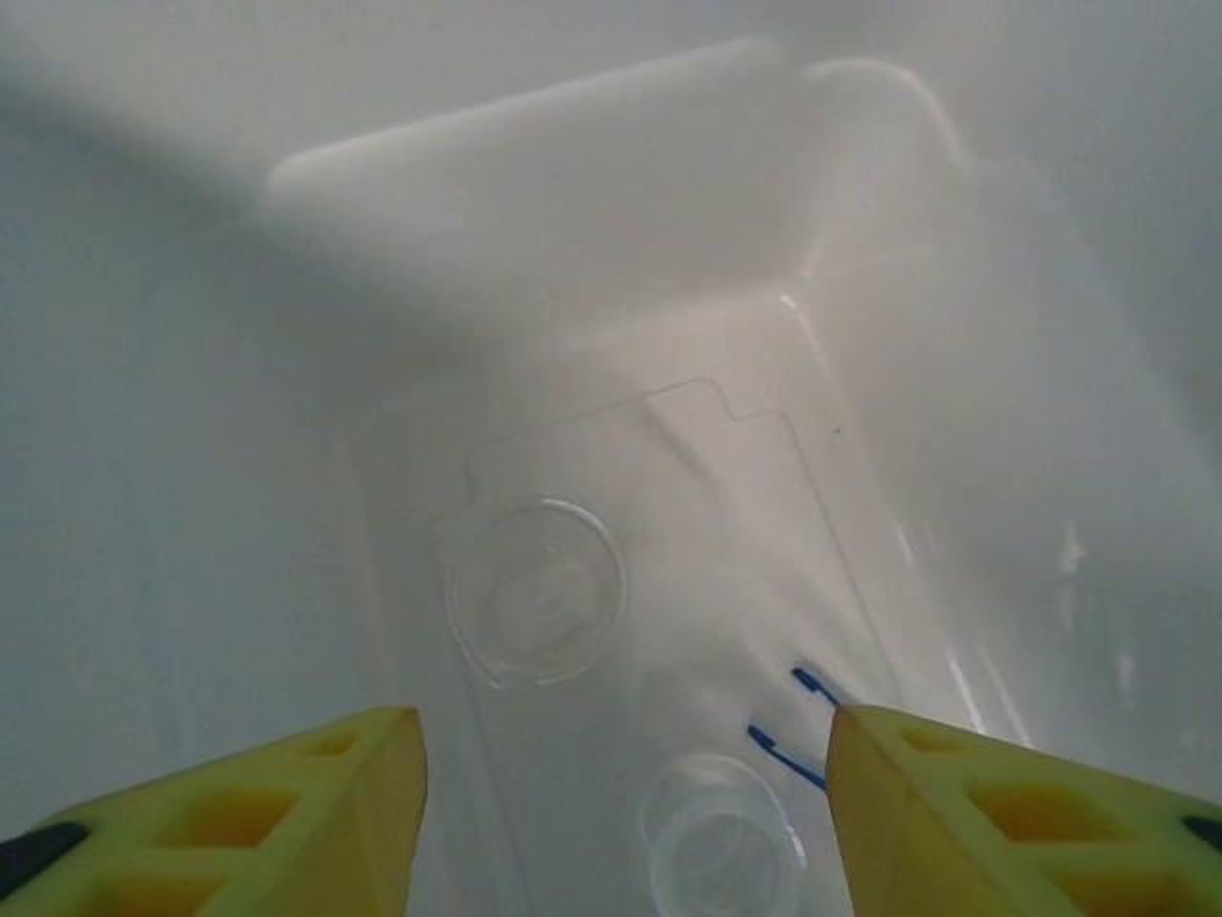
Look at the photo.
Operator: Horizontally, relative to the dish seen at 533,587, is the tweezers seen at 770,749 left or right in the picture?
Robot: right
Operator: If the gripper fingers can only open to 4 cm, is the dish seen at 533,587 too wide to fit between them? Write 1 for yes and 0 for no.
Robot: 1
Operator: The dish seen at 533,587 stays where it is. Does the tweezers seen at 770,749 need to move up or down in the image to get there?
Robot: up
